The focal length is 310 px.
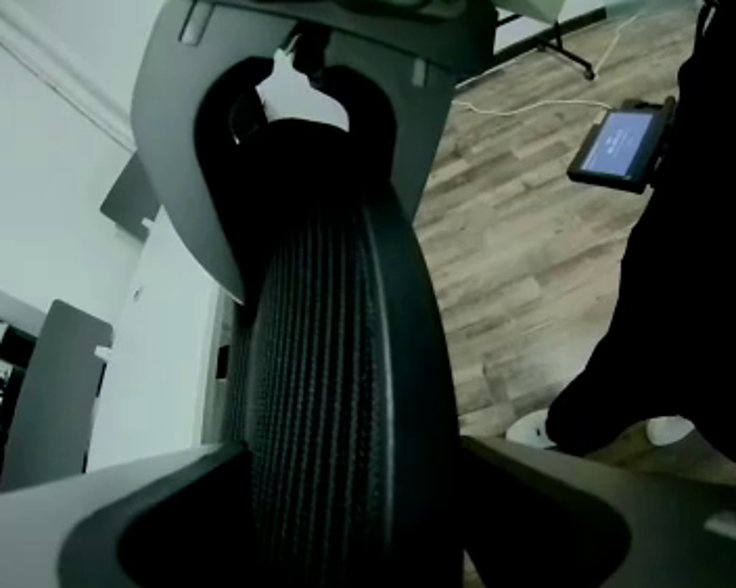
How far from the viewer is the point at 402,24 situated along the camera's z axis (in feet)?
0.299

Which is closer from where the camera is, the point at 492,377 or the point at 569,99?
the point at 492,377

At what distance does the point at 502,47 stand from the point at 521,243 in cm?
155.5

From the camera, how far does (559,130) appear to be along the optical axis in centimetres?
134.2

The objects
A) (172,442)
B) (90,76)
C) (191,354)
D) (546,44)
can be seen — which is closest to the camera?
(172,442)

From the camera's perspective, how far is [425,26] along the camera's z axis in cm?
9.3

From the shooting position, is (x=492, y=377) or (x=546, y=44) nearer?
(x=492, y=377)

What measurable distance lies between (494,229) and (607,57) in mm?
1457

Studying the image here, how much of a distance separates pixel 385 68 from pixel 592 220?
52.50 inches

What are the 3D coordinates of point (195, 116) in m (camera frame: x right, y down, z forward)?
(-0.057, -0.060, 0.088)

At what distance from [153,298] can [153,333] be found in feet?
0.559

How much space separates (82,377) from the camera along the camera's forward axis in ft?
2.569

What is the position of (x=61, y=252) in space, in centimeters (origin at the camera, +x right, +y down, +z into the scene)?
(-117.5, -15.9, 90.2)

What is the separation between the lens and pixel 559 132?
133.6 cm

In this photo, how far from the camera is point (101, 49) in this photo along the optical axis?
1.104 m

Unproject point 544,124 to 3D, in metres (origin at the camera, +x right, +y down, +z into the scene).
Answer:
(0.918, -0.865, 1.402)

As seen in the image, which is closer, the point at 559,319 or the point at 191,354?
the point at 191,354

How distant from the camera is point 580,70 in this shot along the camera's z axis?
1.437 meters

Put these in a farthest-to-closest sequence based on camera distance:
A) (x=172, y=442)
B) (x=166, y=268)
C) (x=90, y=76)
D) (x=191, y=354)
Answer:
(x=90, y=76) → (x=166, y=268) → (x=191, y=354) → (x=172, y=442)

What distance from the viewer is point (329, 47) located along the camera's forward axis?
94 millimetres

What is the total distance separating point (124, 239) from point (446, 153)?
170.5 cm

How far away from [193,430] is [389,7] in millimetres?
697

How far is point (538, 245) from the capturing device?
116.4 centimetres
